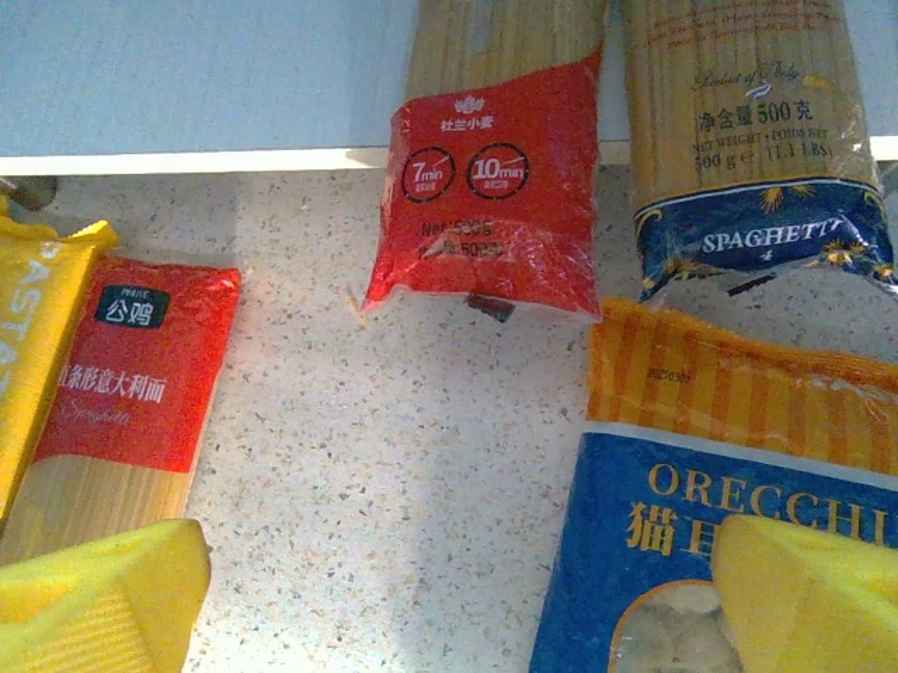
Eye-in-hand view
**Question:** Pulling the blue bag @ (674, 561) toward the side edge of the photo it's farthest from: right or left?
(A) left
(B) right
**Answer:** A

**Question:** Of the right or left border of the picture, which does the blue bag @ (674, 561) sit away from?
(A) left
(B) right
**Answer:** A

